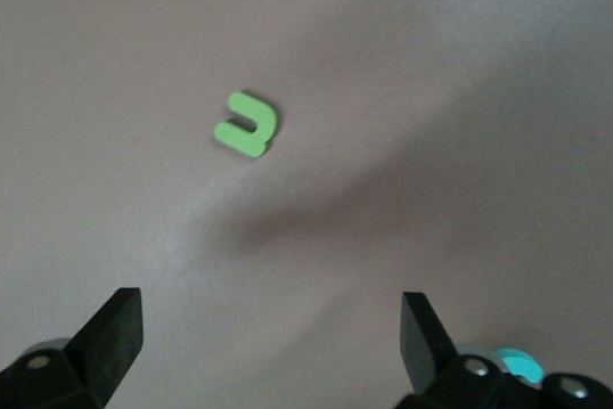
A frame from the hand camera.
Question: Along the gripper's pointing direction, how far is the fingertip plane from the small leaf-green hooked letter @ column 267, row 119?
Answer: 0.041 metres.

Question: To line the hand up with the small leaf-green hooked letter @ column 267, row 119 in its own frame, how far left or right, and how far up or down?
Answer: 0.004 metres to the left and 0.071 metres up.

